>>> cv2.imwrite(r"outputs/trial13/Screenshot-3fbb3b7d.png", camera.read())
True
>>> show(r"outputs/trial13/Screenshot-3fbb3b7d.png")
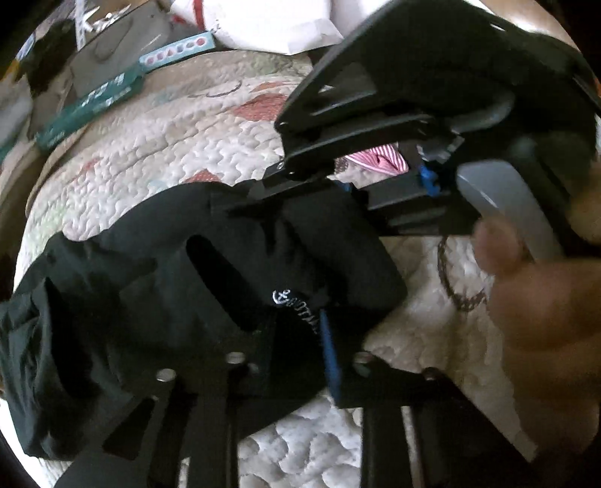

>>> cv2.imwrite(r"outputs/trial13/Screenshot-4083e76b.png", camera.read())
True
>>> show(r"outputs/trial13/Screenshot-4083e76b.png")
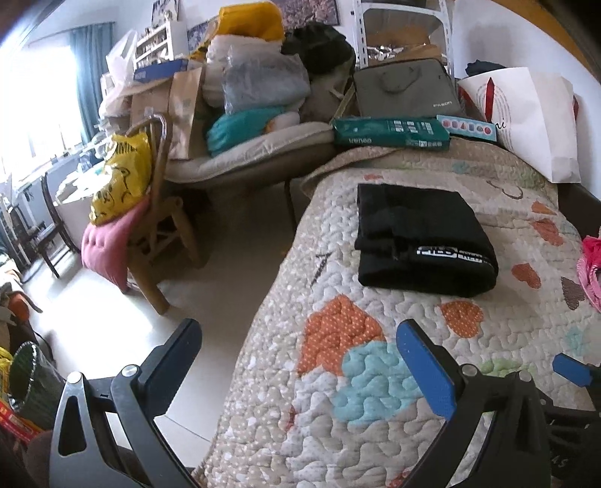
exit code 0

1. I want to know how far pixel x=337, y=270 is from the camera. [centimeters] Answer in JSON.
{"value_cm": 29.6}
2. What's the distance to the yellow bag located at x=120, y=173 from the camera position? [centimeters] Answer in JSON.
{"value_cm": 54.7}
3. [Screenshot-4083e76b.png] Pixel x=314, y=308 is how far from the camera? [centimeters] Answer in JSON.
{"value_cm": 26.3}
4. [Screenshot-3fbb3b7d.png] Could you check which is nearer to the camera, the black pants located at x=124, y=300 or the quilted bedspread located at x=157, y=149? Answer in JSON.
{"value": "black pants"}
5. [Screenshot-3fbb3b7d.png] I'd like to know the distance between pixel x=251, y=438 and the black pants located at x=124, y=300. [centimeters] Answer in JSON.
{"value_cm": 11.9}
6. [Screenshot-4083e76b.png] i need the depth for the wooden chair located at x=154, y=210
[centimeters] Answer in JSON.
{"value_cm": 62.6}
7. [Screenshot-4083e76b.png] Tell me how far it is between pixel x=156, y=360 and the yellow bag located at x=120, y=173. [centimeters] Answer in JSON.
{"value_cm": 76.9}
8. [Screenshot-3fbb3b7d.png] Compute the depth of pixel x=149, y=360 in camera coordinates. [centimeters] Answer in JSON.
{"value_cm": 10.8}
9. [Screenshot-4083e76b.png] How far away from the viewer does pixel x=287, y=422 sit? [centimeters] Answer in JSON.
{"value_cm": 16.2}
